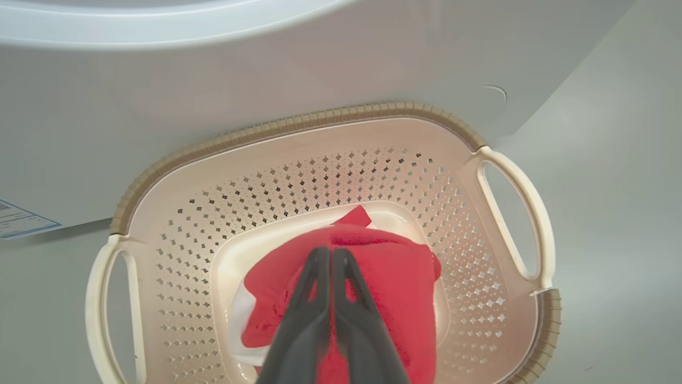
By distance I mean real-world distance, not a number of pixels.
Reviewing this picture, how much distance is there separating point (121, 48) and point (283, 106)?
0.107 metres

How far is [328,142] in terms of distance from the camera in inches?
11.17

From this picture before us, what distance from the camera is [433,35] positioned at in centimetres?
22.4

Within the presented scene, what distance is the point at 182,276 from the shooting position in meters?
0.281

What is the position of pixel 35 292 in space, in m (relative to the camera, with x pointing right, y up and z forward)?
(-0.317, -0.104, 0.327)

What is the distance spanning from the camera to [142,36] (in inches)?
6.78

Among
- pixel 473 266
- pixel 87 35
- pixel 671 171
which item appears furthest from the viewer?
pixel 671 171

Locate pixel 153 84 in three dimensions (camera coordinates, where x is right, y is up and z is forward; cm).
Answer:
(-11.2, 6.3, 19.6)

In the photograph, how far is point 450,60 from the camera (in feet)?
0.827

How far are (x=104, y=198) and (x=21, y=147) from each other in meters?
0.098

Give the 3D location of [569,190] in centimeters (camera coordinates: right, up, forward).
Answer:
(26.5, 0.0, 40.4)

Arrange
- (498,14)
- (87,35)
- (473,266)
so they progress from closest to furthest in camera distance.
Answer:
(87,35), (498,14), (473,266)

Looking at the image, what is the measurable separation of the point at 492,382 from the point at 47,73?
31.2 centimetres

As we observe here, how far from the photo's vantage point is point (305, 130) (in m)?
0.268

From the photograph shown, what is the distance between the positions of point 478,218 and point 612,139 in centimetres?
30.1

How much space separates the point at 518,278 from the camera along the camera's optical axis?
0.241m

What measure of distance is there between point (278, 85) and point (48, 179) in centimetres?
19.7

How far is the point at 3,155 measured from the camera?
0.693ft

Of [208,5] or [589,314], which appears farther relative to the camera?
[589,314]

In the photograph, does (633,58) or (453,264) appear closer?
(453,264)

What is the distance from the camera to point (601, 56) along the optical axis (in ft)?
1.630

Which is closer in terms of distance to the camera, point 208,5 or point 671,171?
point 208,5

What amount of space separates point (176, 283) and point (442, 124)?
0.811 ft
